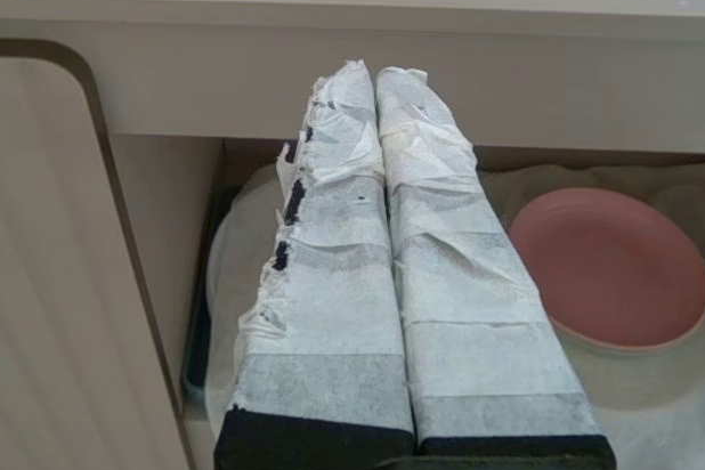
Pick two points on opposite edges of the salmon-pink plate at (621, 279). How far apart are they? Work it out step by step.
Physical span ≈ 18.2 cm
Edge pixels: (578, 188), (655, 348)
Apparent span = √((655 − 578)² + (348 − 188)²) = 178 px
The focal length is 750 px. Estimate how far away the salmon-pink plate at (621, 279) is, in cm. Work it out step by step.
Depth = focal length × physical span / apparent span = 750 × 18.2 / 178 = 76.7 cm
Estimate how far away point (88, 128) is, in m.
0.41
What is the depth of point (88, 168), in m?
0.44
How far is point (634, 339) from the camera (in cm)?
68.9
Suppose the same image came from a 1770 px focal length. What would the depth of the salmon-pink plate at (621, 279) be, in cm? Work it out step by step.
Depth = focal length × physical span / apparent span = 1770 × 18.2 / 178 = 181.0 cm
